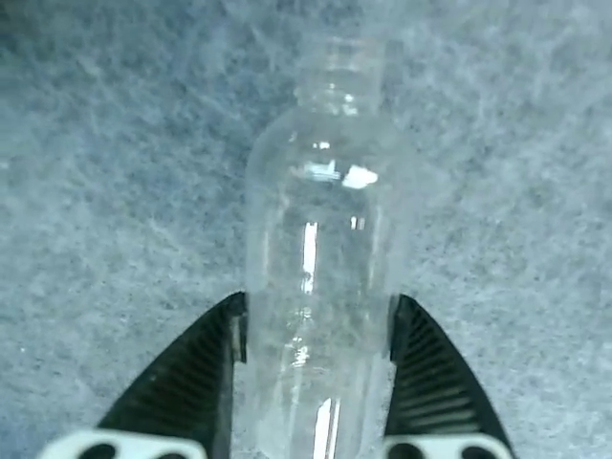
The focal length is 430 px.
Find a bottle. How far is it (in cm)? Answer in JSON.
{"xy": [321, 184], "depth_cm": 11.5}
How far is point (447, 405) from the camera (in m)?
0.085
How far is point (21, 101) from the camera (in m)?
0.117
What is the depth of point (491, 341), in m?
0.146
